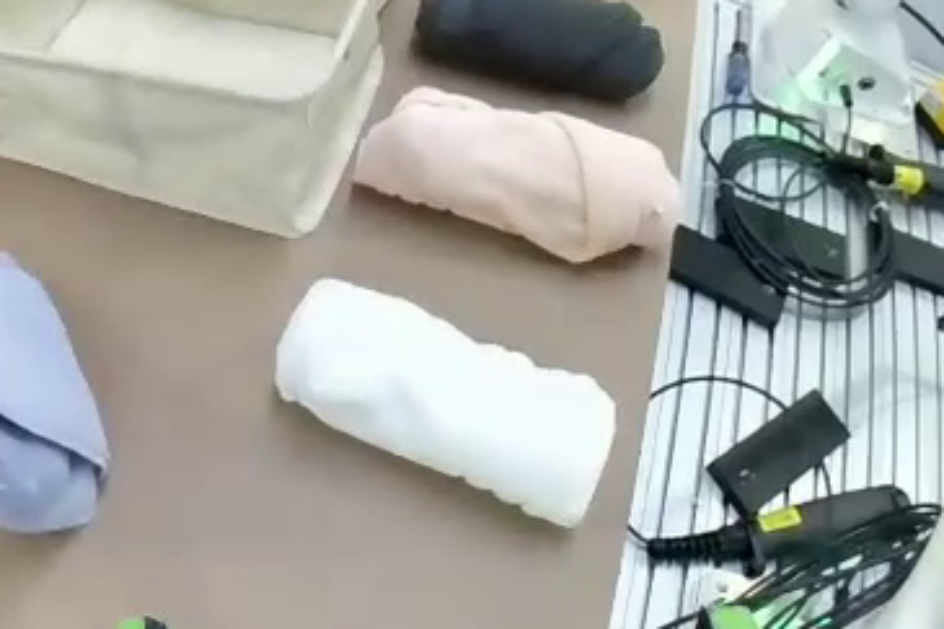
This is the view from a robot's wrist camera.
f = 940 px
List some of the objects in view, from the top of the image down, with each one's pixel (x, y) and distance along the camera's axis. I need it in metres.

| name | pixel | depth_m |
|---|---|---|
| pink rolled towel | [578, 190] | 0.636 |
| white rolled towel | [384, 371] | 0.548 |

